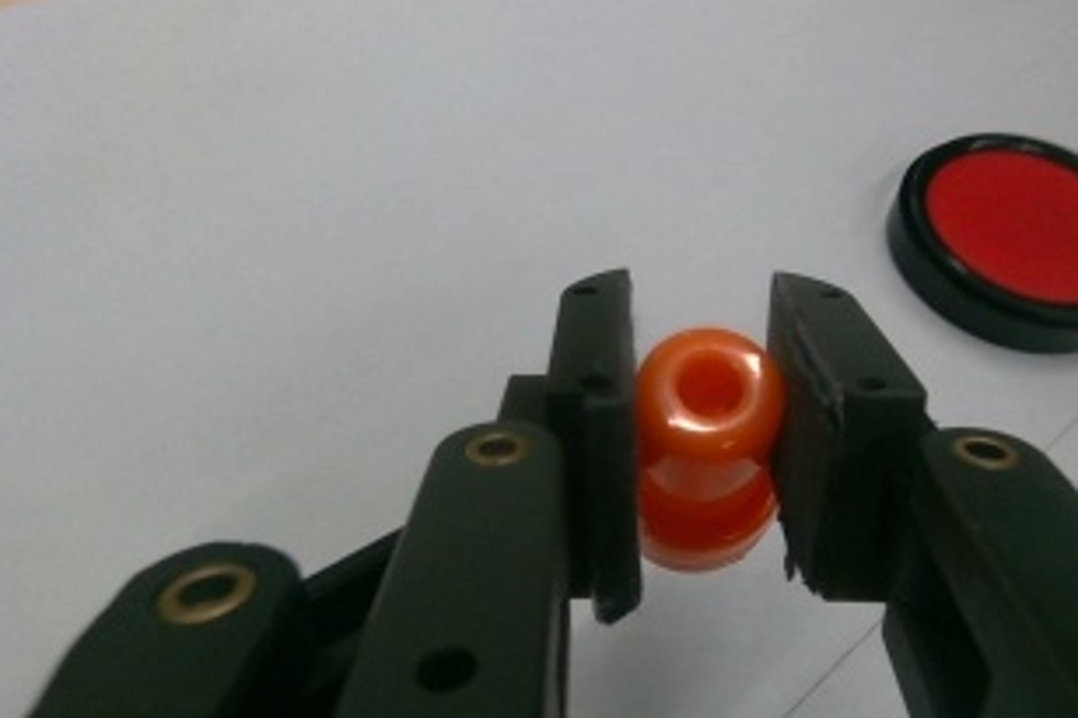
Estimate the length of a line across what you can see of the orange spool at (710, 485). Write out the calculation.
Actual span ≈ 3.4 cm
Opposite edges: (710, 330), (710, 569)
Span in the image = 569 - 330 = 239 px
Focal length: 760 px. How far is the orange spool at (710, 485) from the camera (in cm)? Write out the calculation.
Distance from the camera = focal length · actual span / span in the image = 760 · 3.4 / 239 = 10.8 cm
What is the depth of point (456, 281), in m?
0.18
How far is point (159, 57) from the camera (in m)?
0.22
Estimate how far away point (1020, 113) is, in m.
0.24
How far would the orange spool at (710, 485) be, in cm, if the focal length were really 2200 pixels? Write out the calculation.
Distance from the camera = focal length · actual span / span in the image = 2200 · 3.4 / 239 = 31.3 cm
